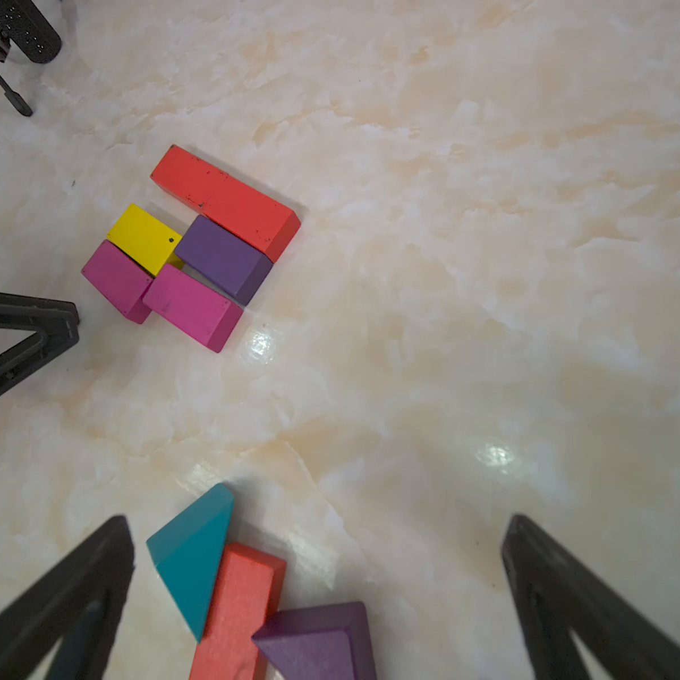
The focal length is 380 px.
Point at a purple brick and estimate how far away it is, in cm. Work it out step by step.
Pixel: (213, 251)
Opposite edges: (208, 280), (237, 236)
Size in the image = sqrt((237 - 208)^2 + (280 - 236)^2) = 53 px
Real size ≈ 3.0 cm
Depth = focal length * real size / size in the image = 380 * 3.0 / 53 = 21.5 cm
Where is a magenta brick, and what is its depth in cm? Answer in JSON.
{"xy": [179, 298], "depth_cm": 23.1}
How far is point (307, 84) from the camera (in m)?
0.274
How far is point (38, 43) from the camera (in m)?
0.379
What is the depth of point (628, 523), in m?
0.148
